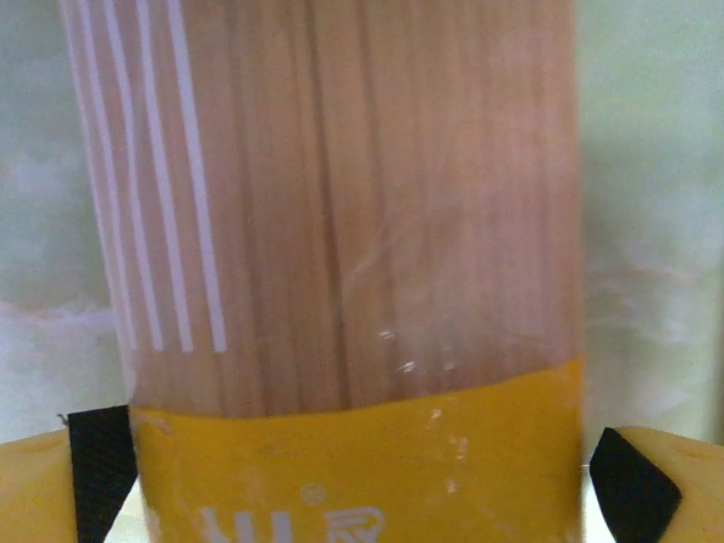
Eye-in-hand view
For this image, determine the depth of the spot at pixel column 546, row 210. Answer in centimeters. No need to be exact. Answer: about 8 cm
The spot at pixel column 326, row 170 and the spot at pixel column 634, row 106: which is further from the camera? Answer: the spot at pixel column 634, row 106
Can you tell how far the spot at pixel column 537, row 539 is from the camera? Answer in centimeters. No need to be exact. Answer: about 8 cm
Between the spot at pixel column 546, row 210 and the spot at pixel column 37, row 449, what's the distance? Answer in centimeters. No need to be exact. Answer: about 9 cm
